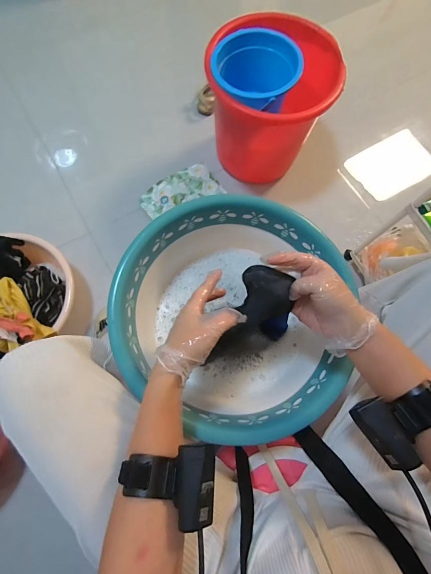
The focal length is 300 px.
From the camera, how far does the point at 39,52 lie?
143.0 cm

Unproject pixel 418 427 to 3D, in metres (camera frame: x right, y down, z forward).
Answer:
(0.206, 0.143, 0.300)

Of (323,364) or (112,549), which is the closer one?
(112,549)

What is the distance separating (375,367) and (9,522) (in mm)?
886

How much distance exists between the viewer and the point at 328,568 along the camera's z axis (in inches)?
11.26

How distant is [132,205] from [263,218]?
583 mm

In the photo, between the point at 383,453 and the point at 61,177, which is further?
the point at 61,177

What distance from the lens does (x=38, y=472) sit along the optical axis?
1.017 ft

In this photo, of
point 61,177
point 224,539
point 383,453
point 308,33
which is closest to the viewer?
point 383,453

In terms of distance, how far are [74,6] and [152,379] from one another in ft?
6.09

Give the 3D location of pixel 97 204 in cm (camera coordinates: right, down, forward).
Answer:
(-36.5, -25.6, 91.2)

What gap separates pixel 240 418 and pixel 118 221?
2.327 feet

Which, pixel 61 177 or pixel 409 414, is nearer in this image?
pixel 409 414

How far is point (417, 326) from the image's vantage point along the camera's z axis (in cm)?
39.9

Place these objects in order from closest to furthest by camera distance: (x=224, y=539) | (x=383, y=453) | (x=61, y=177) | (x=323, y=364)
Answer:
(x=383, y=453)
(x=224, y=539)
(x=323, y=364)
(x=61, y=177)

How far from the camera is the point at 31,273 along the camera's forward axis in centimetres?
71.5

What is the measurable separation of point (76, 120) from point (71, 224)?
1182mm

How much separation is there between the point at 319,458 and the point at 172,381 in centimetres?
26.9

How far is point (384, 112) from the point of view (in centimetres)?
110.6

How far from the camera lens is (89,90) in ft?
5.38

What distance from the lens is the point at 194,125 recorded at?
1028mm

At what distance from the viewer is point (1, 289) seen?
652mm

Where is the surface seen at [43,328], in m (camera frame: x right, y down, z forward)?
(-0.379, 0.090, 0.650)
